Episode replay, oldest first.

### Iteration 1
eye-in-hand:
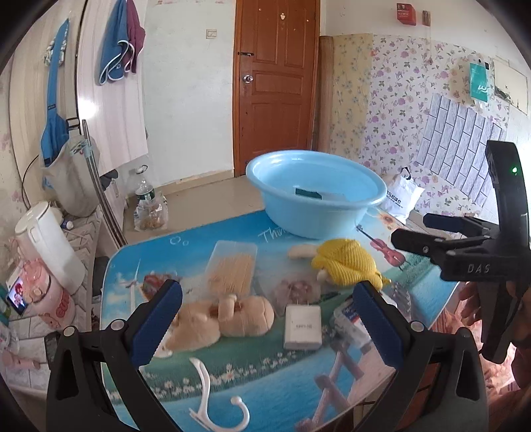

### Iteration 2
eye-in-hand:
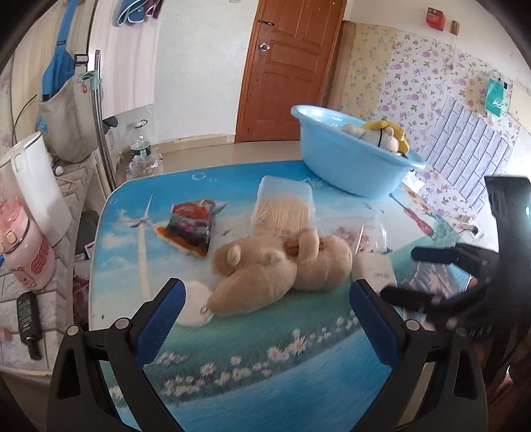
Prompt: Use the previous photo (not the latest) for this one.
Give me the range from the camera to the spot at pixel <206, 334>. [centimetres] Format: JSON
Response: {"result_cm": 16.4}

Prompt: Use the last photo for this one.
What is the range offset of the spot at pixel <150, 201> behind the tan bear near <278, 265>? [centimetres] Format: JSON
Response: {"result_cm": 9.1}

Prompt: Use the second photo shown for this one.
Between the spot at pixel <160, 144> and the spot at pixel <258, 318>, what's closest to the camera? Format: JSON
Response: {"result": "spot at pixel <258, 318>"}

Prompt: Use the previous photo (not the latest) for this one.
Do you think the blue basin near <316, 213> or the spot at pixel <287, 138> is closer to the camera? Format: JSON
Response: {"result": "blue basin near <316, 213>"}

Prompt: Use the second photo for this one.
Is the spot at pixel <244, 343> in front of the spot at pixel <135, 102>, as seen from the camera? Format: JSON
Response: {"result": true}

